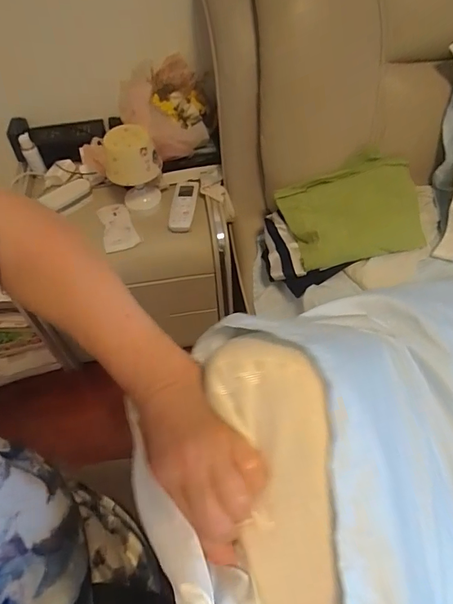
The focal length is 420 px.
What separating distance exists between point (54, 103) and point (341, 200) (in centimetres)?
73.8

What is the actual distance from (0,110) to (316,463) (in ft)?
3.846

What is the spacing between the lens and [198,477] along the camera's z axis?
26.2 centimetres

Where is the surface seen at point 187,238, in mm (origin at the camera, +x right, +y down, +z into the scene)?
(-86, -139, 909)

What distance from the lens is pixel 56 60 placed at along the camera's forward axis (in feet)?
2.790

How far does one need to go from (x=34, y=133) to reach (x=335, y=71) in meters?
0.859

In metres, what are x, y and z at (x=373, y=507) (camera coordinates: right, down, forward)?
(0.091, 0.127, 0.257)

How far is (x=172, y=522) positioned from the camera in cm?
25.5

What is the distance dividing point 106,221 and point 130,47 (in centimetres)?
35.3

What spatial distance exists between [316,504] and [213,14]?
0.887 meters

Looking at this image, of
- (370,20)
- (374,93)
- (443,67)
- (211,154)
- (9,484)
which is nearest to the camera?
(9,484)

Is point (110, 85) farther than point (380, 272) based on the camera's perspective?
Yes

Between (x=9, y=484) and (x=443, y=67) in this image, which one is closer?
(x=9, y=484)

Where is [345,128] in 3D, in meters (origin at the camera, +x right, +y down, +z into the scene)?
(0.210, -0.306, 0.730)

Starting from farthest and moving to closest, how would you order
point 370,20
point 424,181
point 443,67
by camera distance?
1. point 370,20
2. point 424,181
3. point 443,67

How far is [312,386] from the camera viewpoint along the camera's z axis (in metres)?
0.256

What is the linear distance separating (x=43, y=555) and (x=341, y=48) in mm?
1284

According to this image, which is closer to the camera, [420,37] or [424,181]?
[424,181]

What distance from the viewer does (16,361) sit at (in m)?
1.170

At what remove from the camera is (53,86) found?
950 millimetres

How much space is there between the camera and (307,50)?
1103 millimetres

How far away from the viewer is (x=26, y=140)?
0.963 m

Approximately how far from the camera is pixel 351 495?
247 millimetres
